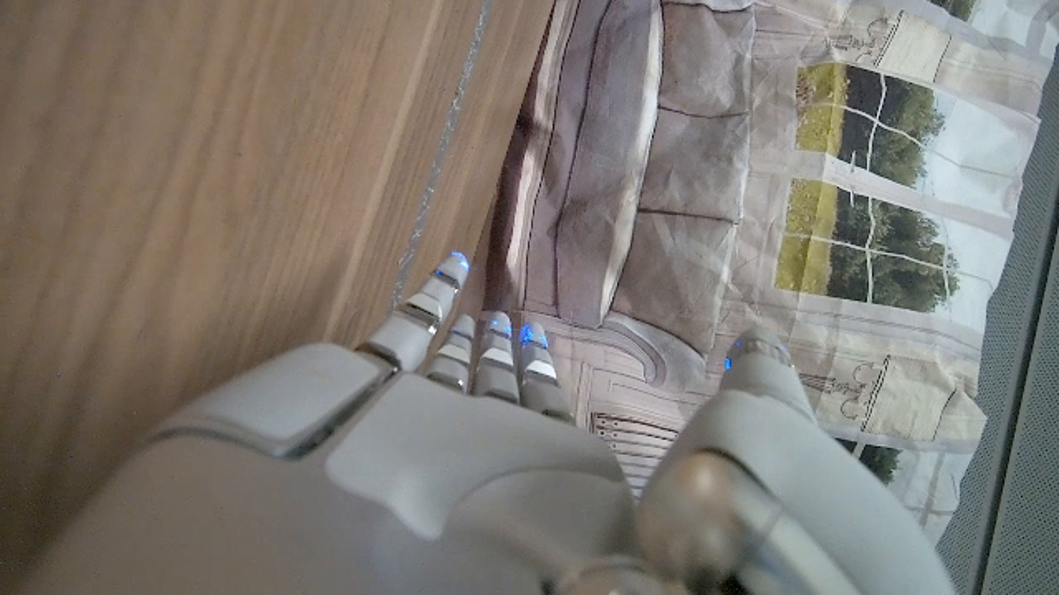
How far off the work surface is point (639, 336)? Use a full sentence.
Point (639, 336) is 28.1 centimetres above the work surface.
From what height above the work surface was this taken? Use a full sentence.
The lens's height over the work surface is 10.9 centimetres.
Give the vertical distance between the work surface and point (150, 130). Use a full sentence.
Point (150, 130) is 0.0 centimetres above the work surface.
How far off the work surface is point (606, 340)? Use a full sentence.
Relative to the work surface, the height of point (606, 340) is 22.5 centimetres.
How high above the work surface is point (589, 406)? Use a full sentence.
Relative to the work surface, the height of point (589, 406) is 22.0 centimetres.
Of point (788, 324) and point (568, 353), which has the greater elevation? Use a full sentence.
The one that's higher is point (788, 324).
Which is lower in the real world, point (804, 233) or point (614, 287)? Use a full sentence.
Of point (804, 233) and point (614, 287), point (614, 287) is lower.
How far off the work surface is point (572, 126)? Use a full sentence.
Measured up from the work surface, point (572, 126) is at 8.3 centimetres.
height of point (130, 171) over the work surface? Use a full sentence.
Measured up from the work surface, point (130, 171) is at 0.0 centimetres.
